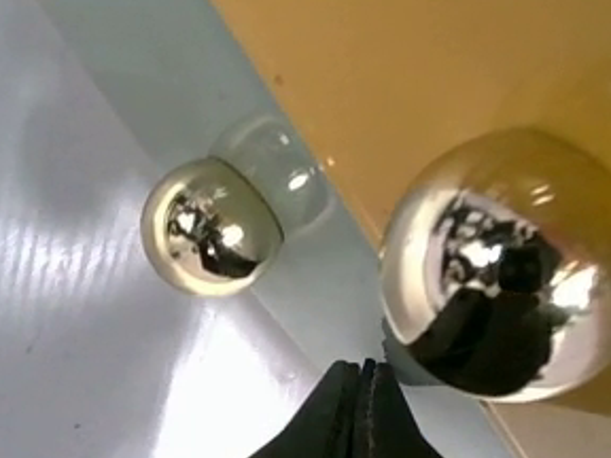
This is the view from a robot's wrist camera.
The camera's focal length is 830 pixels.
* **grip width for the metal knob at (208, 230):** 0.021 meters.
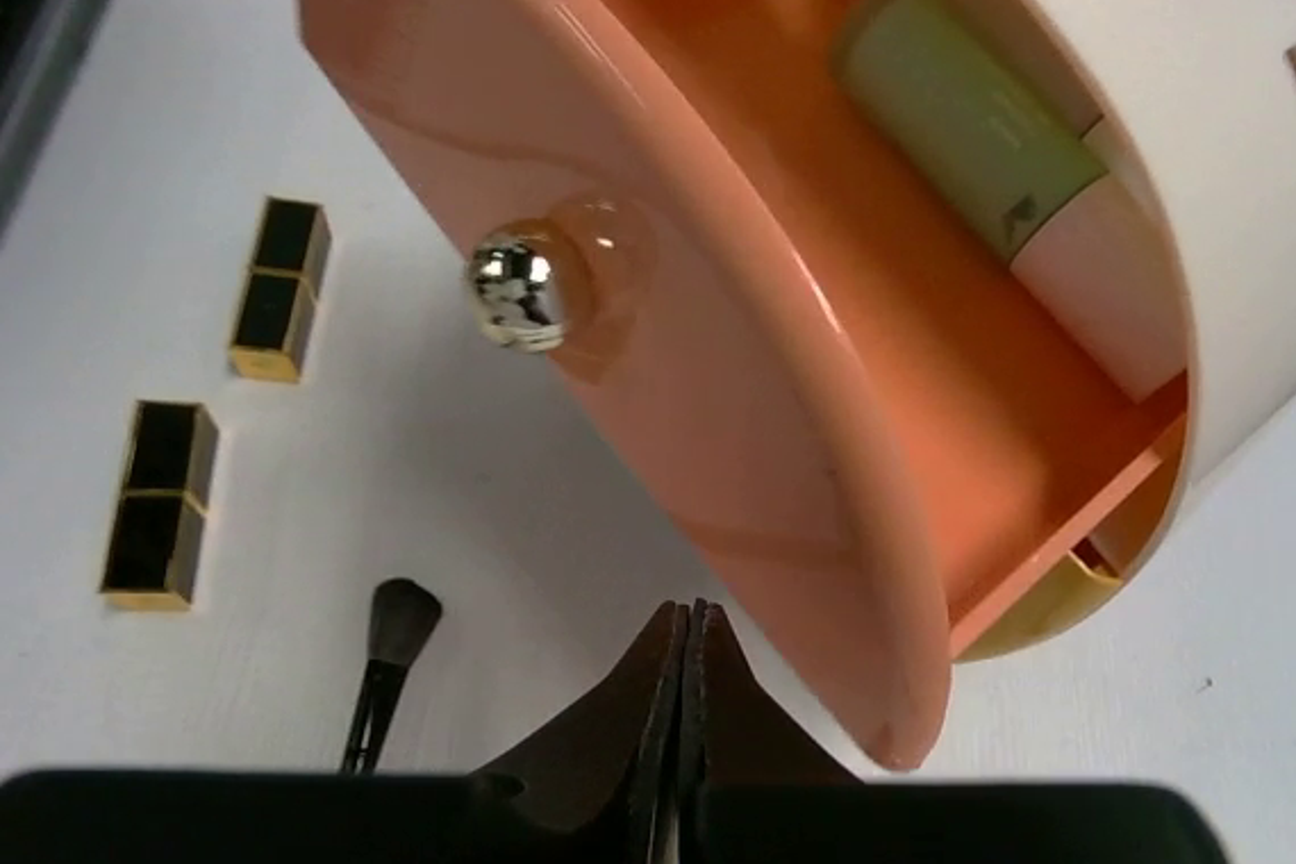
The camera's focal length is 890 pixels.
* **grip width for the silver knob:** 0.021 meters.
